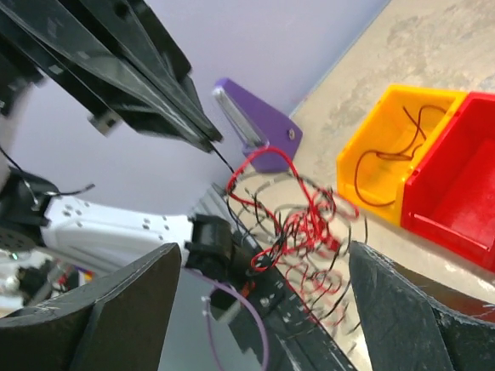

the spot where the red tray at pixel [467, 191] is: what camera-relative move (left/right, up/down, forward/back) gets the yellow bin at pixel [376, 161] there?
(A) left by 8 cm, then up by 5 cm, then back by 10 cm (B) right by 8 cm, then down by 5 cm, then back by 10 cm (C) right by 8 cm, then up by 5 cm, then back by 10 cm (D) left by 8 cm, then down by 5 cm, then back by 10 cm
(B)

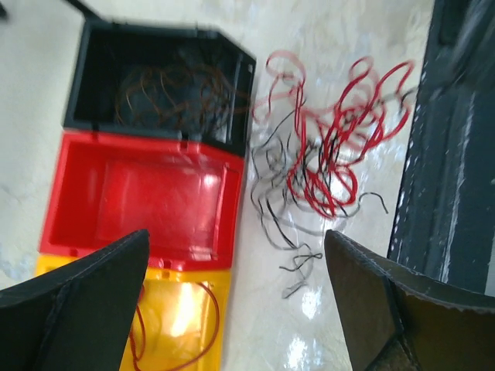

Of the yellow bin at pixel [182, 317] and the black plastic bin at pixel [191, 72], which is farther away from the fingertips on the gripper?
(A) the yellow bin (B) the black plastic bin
(B)

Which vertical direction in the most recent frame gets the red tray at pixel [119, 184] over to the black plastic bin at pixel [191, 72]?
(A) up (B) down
(A)

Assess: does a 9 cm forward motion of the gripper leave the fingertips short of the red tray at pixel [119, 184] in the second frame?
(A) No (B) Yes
(B)

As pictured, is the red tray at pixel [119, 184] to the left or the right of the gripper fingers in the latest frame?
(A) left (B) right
(A)

